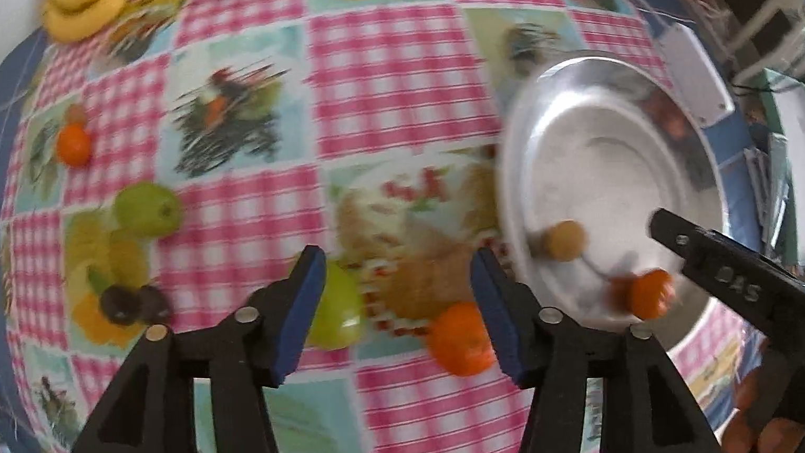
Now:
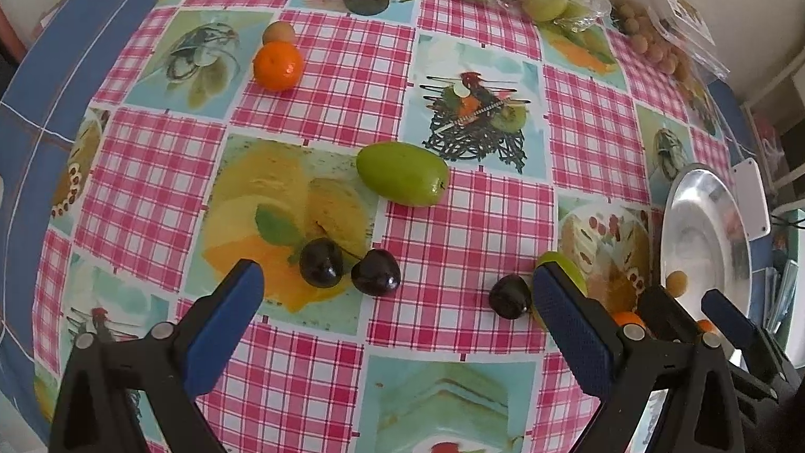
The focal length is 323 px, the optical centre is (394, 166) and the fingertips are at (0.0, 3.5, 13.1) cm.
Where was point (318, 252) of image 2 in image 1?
[106, 299]
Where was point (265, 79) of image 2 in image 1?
[69, 161]
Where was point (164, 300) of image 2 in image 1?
[66, 357]
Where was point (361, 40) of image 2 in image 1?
[131, 88]
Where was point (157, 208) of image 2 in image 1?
[45, 289]
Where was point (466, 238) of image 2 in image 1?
[221, 254]
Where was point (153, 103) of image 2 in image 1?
[27, 207]
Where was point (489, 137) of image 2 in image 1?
[236, 134]
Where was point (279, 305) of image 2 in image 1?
[114, 345]
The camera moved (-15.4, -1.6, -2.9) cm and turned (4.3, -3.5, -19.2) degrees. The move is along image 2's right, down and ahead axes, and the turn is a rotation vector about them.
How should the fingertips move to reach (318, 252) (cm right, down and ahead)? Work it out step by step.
In image 1: (106, 299)
Lens distortion: too large to triangulate
Depth by eye ≈ 16.5 cm
Right of the camera ≈ -4.1 cm
Down from the camera ≈ 4.6 cm
Offset = (right, down, depth) - fingertips = (-4.1, 4.6, 16.5) - (0.0, 3.5, 13.1) = (-4.1, 1.1, 3.4) cm
Between the fingers? no
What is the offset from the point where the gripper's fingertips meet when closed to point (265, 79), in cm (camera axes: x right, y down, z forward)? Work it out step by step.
In image 1: (69, 161)
Lens distortion: too large to triangulate
Depth by eye ≈ 20.5 cm
Right of the camera ≈ -8.9 cm
Down from the camera ≈ -6.0 cm
Offset = (right, down, depth) - fingertips = (-8.9, -6.0, 20.5) - (0.0, 3.5, 13.1) = (-8.9, -9.5, 7.4) cm
Between the fingers? no
